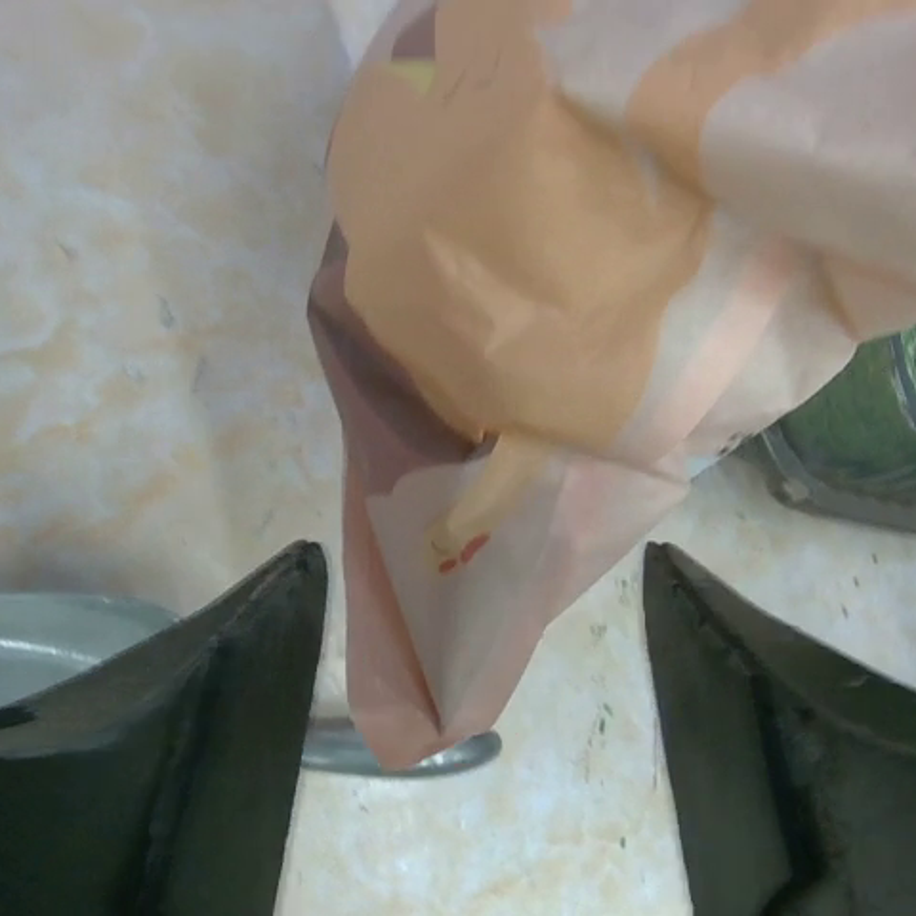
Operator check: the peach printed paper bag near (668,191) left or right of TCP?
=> right
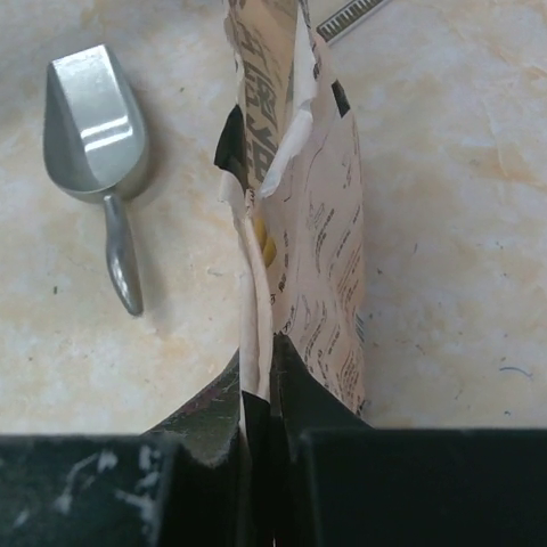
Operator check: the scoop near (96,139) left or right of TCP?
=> left
